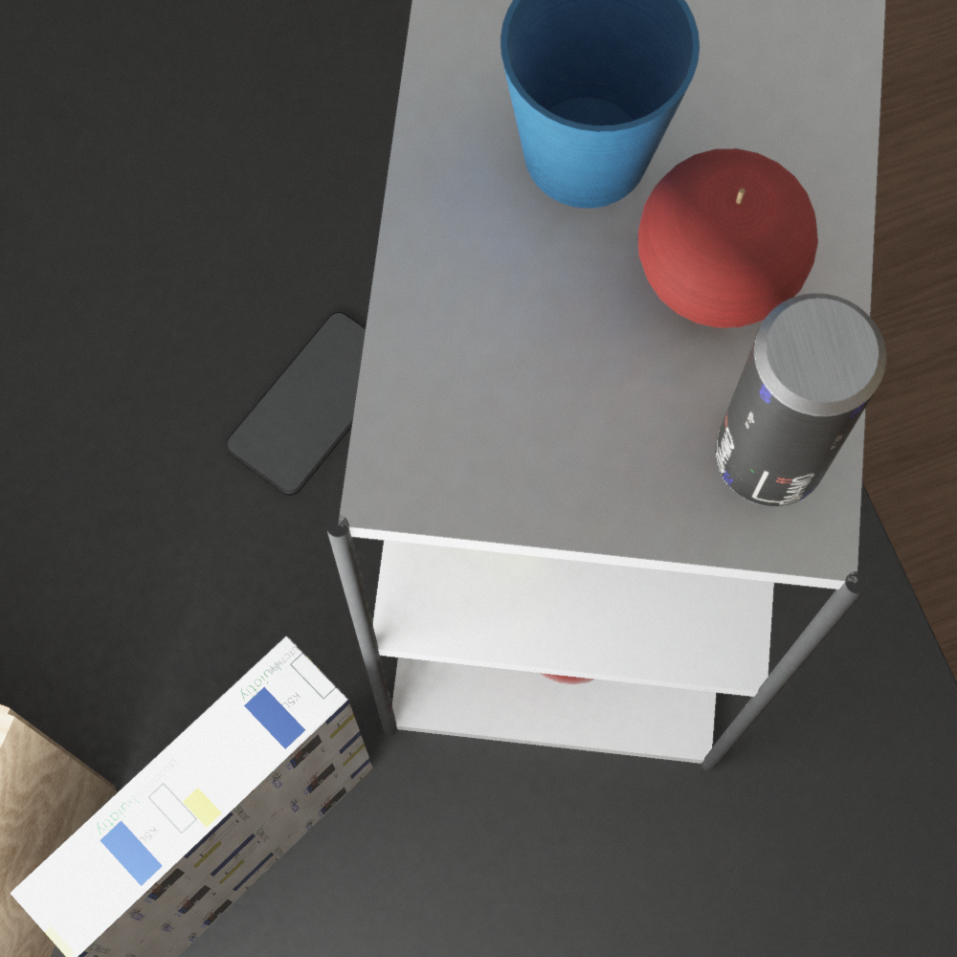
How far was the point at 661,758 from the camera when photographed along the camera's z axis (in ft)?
4.43

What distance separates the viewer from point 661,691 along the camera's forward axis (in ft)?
4.44

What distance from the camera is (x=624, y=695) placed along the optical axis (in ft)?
4.43

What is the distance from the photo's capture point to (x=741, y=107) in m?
0.90

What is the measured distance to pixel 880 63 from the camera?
2.986ft

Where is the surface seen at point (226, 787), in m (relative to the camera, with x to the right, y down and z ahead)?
(-0.150, 0.184, 1.066)

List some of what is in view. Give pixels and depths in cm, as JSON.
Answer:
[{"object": "can", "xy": [798, 397], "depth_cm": 71.3}, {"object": "cup", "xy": [595, 86], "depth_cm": 89.1}]

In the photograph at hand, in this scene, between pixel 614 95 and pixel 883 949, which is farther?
pixel 883 949

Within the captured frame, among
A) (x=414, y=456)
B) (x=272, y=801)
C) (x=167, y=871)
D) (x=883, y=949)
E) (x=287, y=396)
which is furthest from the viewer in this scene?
(x=287, y=396)

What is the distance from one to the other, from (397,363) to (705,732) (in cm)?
58.2

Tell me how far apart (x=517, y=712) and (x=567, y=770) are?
0.06 m

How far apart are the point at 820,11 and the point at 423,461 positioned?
1.039 feet

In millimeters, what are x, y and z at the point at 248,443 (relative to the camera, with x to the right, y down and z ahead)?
(-182, -28, 1419)

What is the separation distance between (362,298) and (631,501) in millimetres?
669

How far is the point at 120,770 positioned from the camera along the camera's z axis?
53.09 inches

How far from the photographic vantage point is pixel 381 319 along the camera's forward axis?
2.844 ft

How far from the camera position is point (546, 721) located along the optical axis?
52.98 inches
